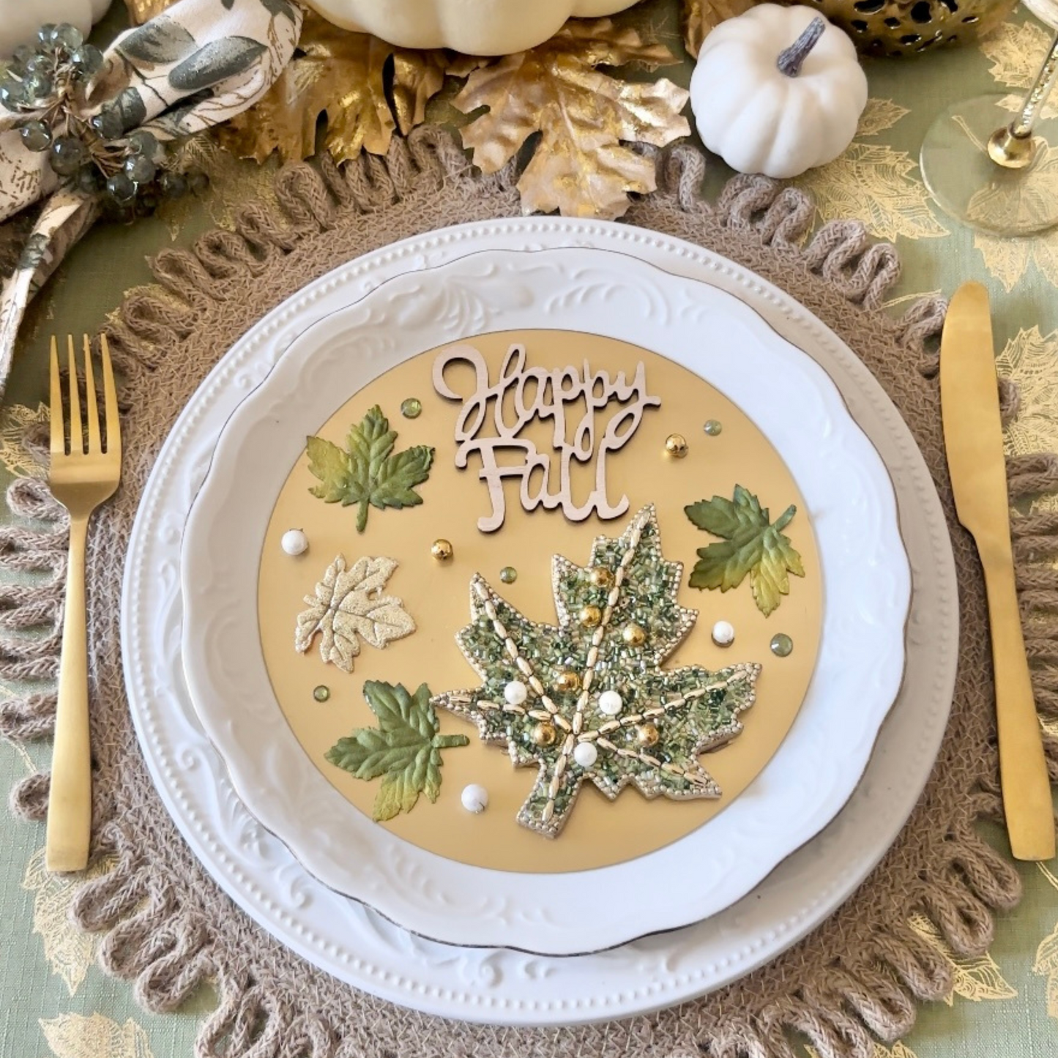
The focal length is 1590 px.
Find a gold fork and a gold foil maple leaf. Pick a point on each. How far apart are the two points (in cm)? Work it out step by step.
Gold fork: pixel (78, 499), depth ≈ 62.1 cm
Gold foil maple leaf: pixel (342, 97), depth ≈ 67.5 cm
Offset in the image plane ≈ 19.7 cm
Depth offset = 67.5 - 62.1 = 5.4 cm
Distance = √(offset in the image plane² + depth offset²) = √(19.7² + 5.4²) = 20.4 cm
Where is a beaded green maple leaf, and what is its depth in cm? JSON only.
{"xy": [600, 680], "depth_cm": 58.8}
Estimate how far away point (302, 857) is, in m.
0.553
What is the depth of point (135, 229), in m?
0.677
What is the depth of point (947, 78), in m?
0.702
